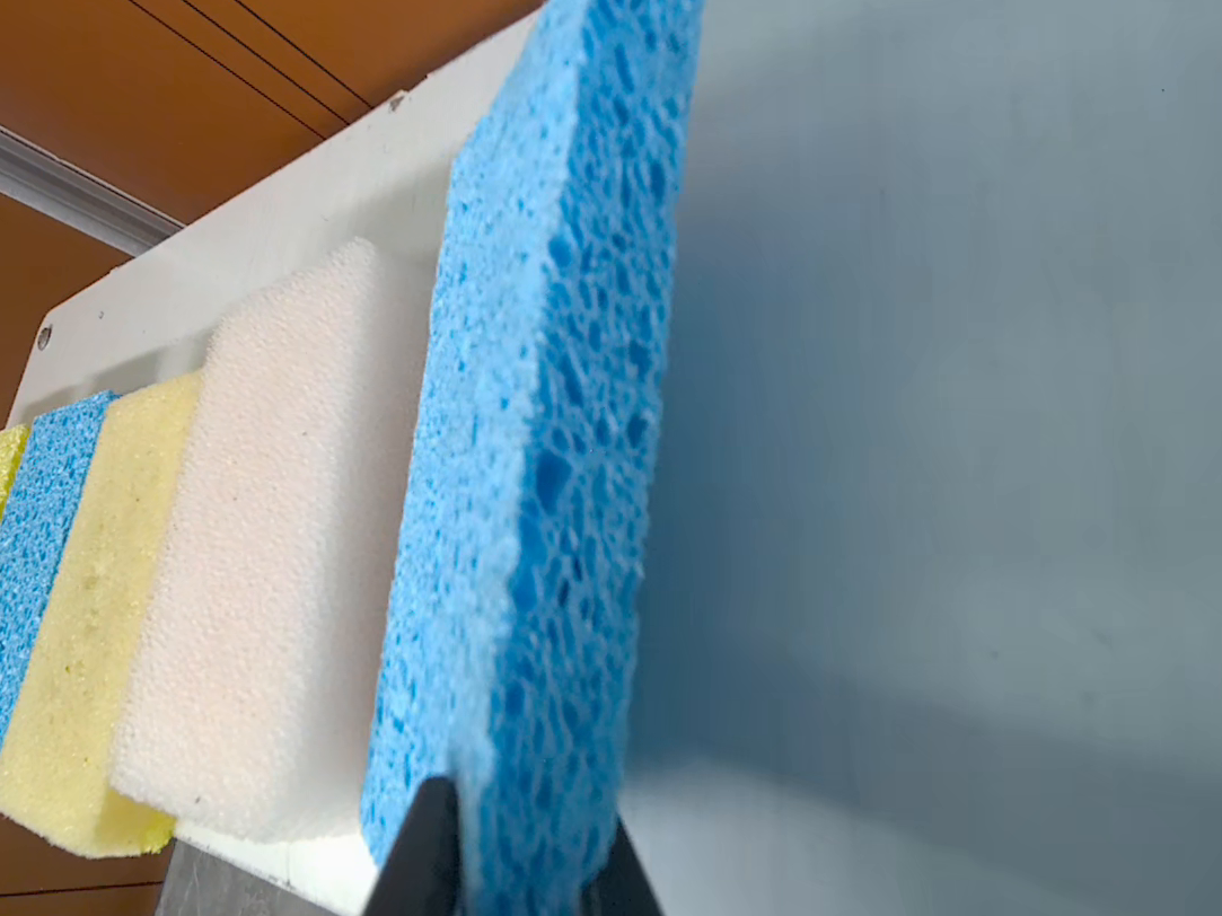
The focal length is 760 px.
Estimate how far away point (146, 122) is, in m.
0.638
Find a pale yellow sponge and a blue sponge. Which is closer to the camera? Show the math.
Pale yellow sponge: pixel (50, 789), depth ≈ 19.7 cm
Blue sponge: pixel (64, 432), depth ≈ 29.5 cm
Depths: 19.7 < 29.5
Closer to the camera: pale yellow sponge
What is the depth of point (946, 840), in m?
0.088
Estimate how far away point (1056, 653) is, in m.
0.087
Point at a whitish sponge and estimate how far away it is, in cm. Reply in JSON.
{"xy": [253, 686], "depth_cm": 13.7}
